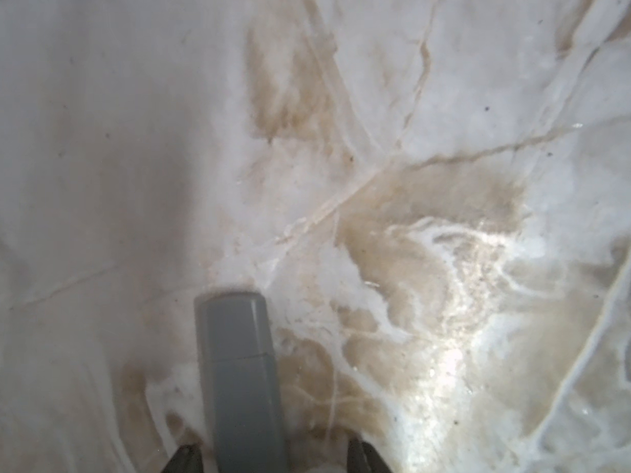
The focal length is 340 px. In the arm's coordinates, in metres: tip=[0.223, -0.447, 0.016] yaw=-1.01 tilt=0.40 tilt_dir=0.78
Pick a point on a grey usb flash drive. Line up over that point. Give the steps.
Grey usb flash drive: pixel (243, 398)
Where the gripper would land: (278, 456)
Error right in the picture: about -0.008 m
Error up in the picture: about 0.018 m
Picture right, in the arm's axes = (cos(yaw), sin(yaw)) = (cos(-1.01), sin(-1.01)) = (0.532, -0.847)
Picture up, in the arm's axes = (-sin(yaw), cos(yaw)) = (0.847, 0.532)
Move = error right * picture right + error up * picture up = -0.008 * (0.532, -0.847) + 0.018 * (0.847, 0.532) = (0.011, 0.016) m
New position = tip + move = (0.223, -0.447) + (0.011, 0.016) = (0.234, -0.431) m
Length of the move = sqrt(0.011^2 + 0.016^2) = 0.019 m
Lined up before moving (within 0.02 m)? 0.019 < 0.02, so yes
